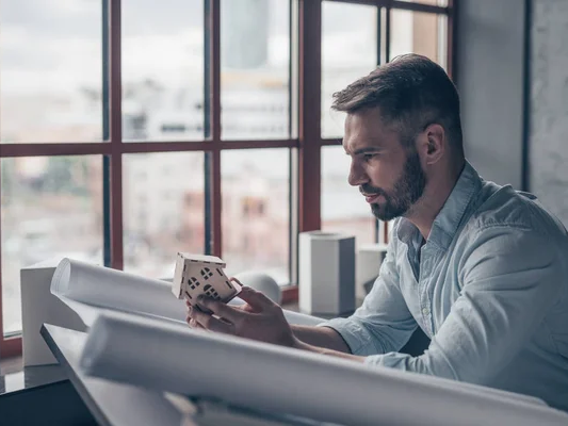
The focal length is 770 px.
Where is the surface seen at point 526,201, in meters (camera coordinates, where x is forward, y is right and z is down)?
(1.35, 0.43, -0.02)

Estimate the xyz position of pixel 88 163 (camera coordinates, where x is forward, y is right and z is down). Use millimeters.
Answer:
(1854, -469, -119)

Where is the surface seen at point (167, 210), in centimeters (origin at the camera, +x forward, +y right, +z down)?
(202, -30, -1)

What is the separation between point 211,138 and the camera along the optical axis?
6.81 ft

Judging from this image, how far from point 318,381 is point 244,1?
5.45ft

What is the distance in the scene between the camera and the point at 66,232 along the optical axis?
1834 millimetres

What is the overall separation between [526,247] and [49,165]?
1.09 m

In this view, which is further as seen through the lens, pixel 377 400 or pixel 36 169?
pixel 36 169

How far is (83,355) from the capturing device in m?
0.64

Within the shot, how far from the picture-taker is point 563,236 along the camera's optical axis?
4.29ft

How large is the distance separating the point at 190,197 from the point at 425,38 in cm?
114

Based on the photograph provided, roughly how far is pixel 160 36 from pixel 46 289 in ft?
2.52

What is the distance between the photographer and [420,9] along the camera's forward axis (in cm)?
260

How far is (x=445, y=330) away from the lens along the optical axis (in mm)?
1177

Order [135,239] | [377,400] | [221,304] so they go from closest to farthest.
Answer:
[377,400] < [221,304] < [135,239]

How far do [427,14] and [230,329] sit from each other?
180 centimetres

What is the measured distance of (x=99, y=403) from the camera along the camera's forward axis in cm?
74

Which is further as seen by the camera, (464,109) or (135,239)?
(464,109)

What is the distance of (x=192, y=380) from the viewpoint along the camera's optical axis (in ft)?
2.09

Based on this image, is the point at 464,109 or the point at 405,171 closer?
the point at 405,171

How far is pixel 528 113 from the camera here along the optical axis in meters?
2.63

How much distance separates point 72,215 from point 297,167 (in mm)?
733

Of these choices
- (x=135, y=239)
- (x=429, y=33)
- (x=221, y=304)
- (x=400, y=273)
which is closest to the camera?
(x=221, y=304)
